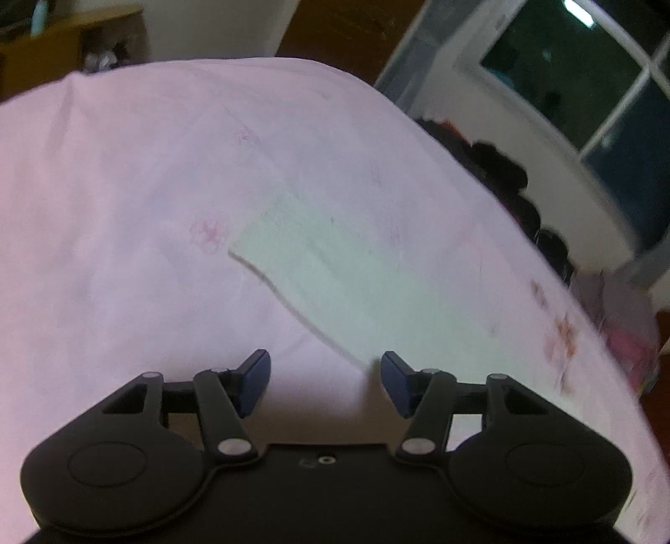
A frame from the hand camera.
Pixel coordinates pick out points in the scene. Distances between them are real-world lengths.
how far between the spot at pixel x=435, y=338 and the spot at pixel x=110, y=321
0.185m.
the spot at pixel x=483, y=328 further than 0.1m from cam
Yes.
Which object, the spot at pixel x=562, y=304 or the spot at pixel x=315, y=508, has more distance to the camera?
The spot at pixel x=562, y=304.
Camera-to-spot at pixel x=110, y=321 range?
0.109m.
